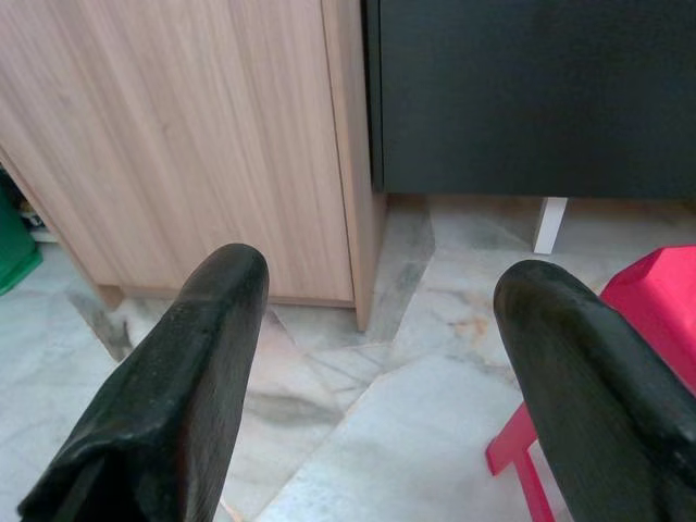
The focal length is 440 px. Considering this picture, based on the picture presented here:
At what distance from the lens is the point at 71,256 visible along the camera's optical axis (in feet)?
2.76

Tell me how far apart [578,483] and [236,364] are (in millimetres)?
63

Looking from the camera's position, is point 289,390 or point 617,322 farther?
point 289,390

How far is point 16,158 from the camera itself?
69.2 cm

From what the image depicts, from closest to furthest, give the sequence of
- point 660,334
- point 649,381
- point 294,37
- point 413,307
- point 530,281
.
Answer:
point 649,381 < point 530,281 < point 660,334 < point 294,37 < point 413,307

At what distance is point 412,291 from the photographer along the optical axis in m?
0.95

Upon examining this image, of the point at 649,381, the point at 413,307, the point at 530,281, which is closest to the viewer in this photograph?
the point at 649,381

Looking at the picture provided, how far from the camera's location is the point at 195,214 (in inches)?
28.37

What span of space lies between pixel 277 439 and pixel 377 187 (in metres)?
0.48

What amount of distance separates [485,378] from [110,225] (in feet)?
2.35

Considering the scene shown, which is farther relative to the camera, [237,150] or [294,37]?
[237,150]

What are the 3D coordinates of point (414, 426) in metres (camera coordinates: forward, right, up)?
(0.726, 0.104, -0.275)

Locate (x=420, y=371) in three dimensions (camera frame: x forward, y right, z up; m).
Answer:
(0.805, 0.125, -0.203)

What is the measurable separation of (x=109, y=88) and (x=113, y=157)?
4.49 inches

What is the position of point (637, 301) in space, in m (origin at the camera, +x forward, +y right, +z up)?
(0.343, 0.224, -0.033)

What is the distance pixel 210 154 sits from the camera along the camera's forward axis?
63.5 cm

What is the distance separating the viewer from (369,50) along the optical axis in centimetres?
66.3

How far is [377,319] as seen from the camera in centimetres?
90.1

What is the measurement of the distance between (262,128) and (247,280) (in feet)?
1.77

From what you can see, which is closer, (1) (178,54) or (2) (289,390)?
(1) (178,54)

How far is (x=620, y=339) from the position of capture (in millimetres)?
68

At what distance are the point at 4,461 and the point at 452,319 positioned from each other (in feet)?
2.69

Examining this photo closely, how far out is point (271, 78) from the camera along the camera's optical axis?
1.778ft
